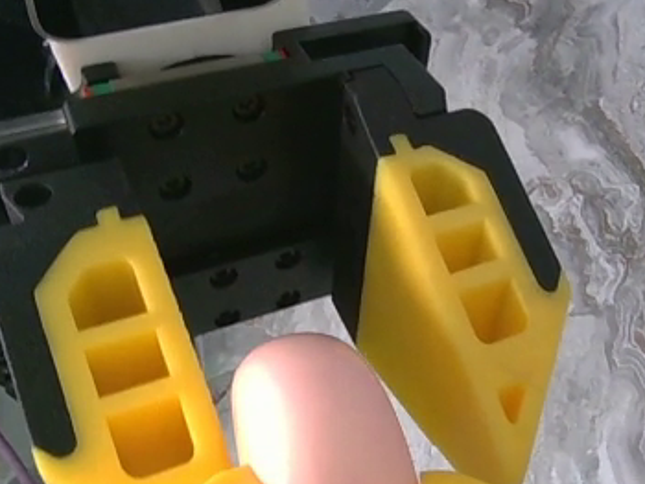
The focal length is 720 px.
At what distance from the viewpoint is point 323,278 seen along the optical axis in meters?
0.17

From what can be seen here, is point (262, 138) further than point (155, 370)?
Yes

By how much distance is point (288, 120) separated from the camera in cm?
14.1

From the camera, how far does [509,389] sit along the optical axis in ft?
0.37

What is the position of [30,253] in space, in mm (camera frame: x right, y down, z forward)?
(-46, 2, 114)

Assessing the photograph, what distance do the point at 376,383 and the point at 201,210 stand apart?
0.07 meters

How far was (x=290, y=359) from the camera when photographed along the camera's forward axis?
3.76 inches

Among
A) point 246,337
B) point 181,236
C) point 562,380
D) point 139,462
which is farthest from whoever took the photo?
point 246,337

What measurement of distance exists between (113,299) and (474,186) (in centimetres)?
6.5

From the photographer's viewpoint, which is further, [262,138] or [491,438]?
[262,138]

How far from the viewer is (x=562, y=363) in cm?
36.0

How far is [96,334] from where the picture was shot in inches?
4.23

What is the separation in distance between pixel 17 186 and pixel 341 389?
0.07 m

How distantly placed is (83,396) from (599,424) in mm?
287

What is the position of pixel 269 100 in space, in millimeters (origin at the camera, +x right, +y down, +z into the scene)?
(-10, -27, 136)

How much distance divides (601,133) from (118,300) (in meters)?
0.37

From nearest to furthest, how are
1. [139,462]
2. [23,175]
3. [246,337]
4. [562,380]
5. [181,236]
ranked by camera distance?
[139,462]
[23,175]
[181,236]
[562,380]
[246,337]

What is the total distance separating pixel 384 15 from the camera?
15.8 cm

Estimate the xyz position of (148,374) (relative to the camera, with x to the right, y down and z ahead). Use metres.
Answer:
(-0.027, 0.020, 0.111)

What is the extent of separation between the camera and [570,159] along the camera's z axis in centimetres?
42.4

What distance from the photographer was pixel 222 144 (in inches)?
5.47

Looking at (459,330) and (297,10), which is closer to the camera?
(459,330)

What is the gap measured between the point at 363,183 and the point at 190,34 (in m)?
0.04
